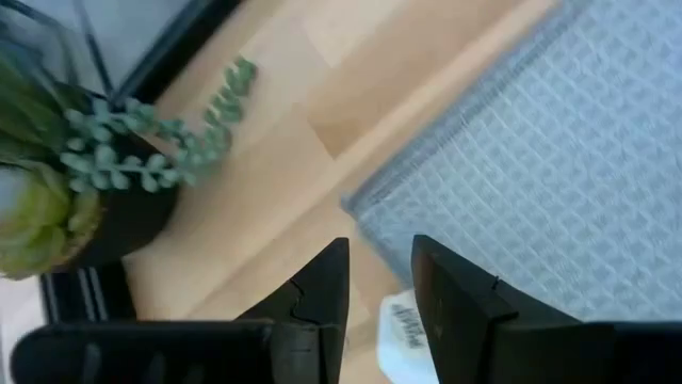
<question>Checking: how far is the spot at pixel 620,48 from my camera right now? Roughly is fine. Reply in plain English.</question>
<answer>The spot at pixel 620,48 appears at a camera distance of 0.14m.</answer>
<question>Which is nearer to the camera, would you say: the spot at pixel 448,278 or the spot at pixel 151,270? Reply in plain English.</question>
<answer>Of the spot at pixel 448,278 and the spot at pixel 151,270, nearest the camera position is the spot at pixel 448,278.</answer>
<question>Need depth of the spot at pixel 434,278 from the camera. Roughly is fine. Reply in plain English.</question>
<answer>The distance between the camera and the spot at pixel 434,278 comes out to 0.08m.</answer>
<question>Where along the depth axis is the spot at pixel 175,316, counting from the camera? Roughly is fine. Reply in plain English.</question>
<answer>Seen from the camera, the spot at pixel 175,316 lies at a depth of 0.24m.</answer>
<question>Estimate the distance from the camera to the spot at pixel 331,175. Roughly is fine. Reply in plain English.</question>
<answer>In camera coordinates, the spot at pixel 331,175 has a depth of 0.20m.</answer>
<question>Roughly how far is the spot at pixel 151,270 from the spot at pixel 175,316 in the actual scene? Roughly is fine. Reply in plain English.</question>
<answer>Measured point to point, the spot at pixel 151,270 and the spot at pixel 175,316 are 0.04m apart.</answer>
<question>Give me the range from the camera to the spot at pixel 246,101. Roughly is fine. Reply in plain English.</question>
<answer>The distance between the camera and the spot at pixel 246,101 comes out to 0.24m.</answer>
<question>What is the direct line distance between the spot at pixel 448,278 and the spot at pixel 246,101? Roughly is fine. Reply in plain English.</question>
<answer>Measured point to point, the spot at pixel 448,278 and the spot at pixel 246,101 are 0.20m apart.</answer>
